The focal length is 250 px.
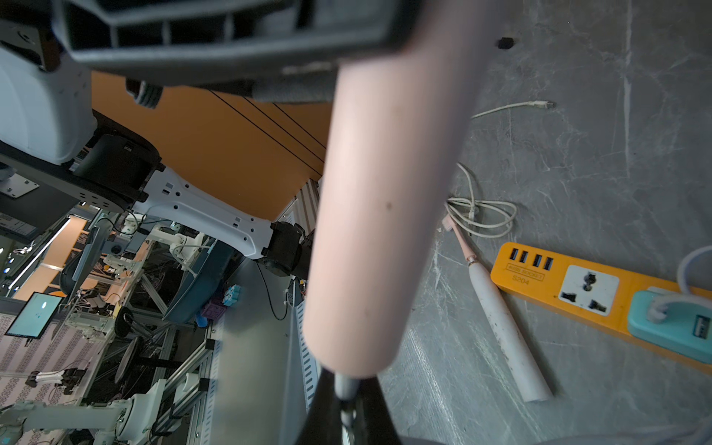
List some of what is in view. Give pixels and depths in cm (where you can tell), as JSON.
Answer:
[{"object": "teal adapter", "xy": [670, 320]}, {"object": "toothbrush", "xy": [503, 319], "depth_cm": 26.6}]

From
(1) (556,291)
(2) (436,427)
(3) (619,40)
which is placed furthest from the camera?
(3) (619,40)

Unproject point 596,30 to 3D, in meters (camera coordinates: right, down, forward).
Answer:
(0.351, -0.245, 0.351)

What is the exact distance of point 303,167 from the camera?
76.6 centimetres

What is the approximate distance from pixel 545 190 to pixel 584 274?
0.116m

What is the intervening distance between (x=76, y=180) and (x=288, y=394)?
44.3 cm

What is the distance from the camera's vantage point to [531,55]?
41.1 centimetres

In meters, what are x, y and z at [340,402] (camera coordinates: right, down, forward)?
(-0.002, 0.047, 0.069)

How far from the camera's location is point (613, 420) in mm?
204

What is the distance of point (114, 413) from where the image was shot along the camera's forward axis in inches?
28.38

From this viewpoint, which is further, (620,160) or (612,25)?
(612,25)

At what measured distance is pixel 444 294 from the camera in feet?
1.124

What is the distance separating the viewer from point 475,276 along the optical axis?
30.6 cm

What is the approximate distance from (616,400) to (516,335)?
75 millimetres

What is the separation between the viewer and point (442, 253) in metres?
0.371

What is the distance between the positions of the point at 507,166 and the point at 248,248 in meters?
0.431

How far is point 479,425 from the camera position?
26.0cm

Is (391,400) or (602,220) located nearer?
(602,220)
